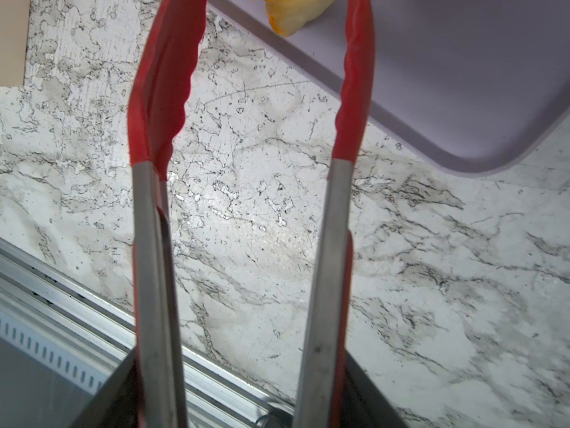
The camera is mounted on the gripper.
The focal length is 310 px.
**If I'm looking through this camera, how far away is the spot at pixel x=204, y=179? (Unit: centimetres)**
I'd estimate 24.2 centimetres.

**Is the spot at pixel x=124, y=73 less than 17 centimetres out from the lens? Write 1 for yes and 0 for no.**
0

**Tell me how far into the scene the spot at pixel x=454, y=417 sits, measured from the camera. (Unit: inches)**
It's about 11.0 inches away.

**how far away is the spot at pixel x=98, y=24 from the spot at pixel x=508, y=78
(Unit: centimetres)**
Close to 27.6 centimetres.

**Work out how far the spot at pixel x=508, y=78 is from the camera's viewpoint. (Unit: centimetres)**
I'd say 19.3 centimetres.

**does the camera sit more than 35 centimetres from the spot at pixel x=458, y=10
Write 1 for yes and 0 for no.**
0

